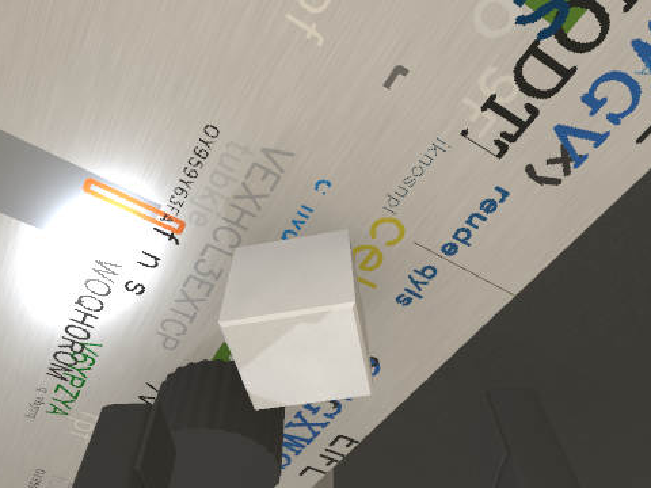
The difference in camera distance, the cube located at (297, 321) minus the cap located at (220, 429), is -1.3 inches.
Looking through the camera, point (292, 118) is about 5.1 inches away.
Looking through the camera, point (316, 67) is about 4.8 inches away.
